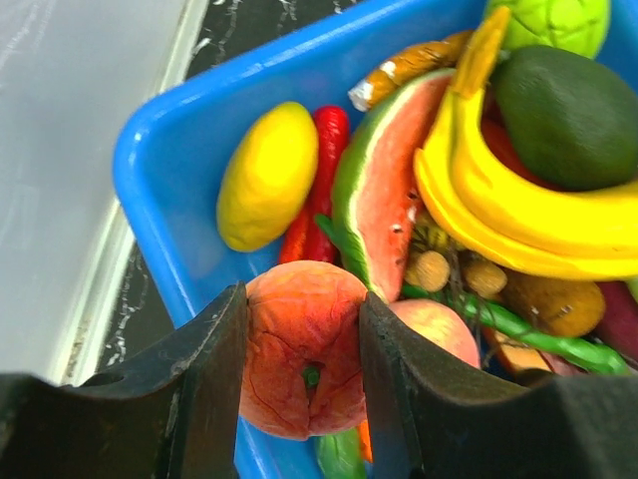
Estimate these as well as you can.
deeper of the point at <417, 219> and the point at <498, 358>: the point at <498, 358>
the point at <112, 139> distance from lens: 0.346 meters
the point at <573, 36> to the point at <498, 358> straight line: 0.211 meters
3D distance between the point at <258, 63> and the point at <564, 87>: 0.153 meters
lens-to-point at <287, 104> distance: 0.257 meters
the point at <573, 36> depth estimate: 0.224 meters
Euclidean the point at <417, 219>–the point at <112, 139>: 0.253 meters
